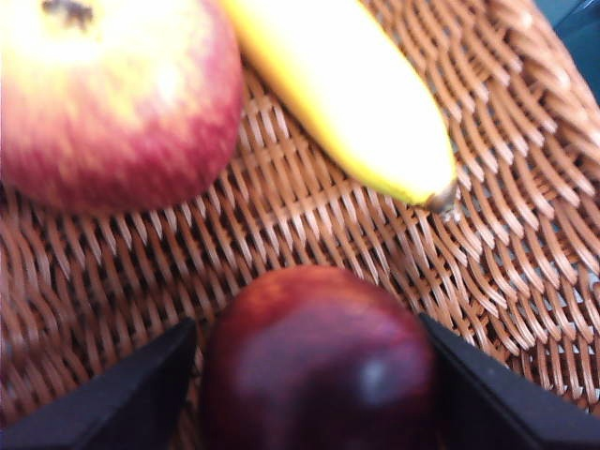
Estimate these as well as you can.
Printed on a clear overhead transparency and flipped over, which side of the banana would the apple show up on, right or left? right
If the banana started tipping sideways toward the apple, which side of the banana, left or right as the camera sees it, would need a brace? left
